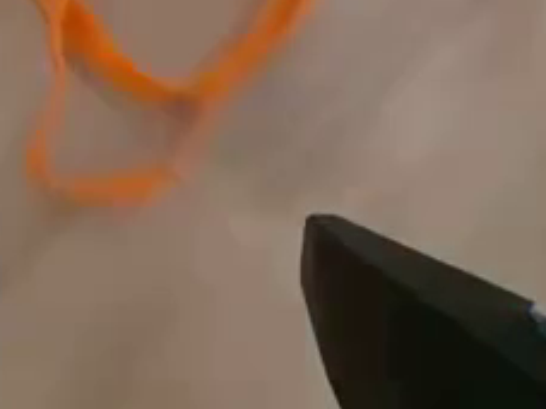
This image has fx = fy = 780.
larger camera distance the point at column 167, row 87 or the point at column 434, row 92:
the point at column 434, row 92
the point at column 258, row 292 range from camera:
16.4 centimetres
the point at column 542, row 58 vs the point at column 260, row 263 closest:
the point at column 260, row 263
